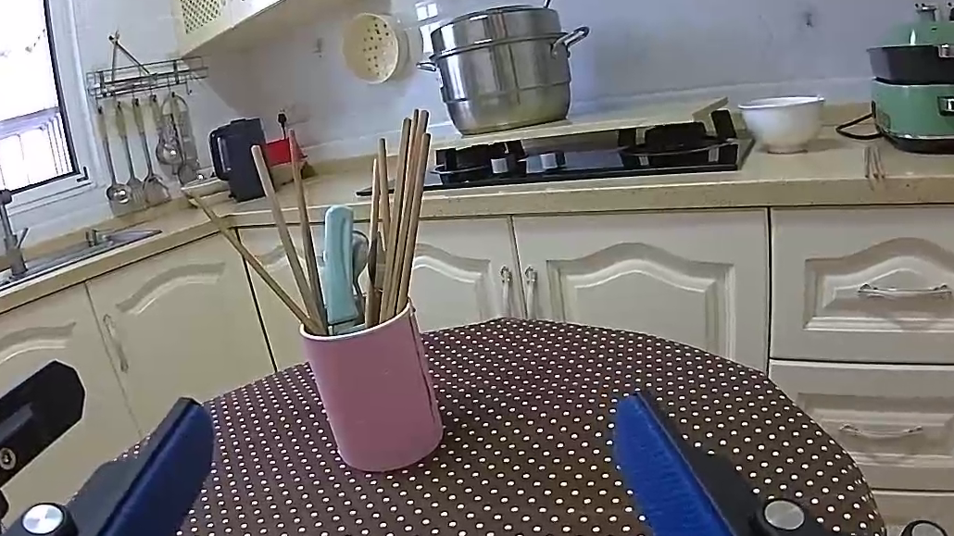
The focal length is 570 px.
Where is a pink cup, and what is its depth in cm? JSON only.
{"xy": [371, 375], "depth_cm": 36.8}
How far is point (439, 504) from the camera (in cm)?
33.6
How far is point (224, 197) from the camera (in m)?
1.747
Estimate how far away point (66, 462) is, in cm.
105.3
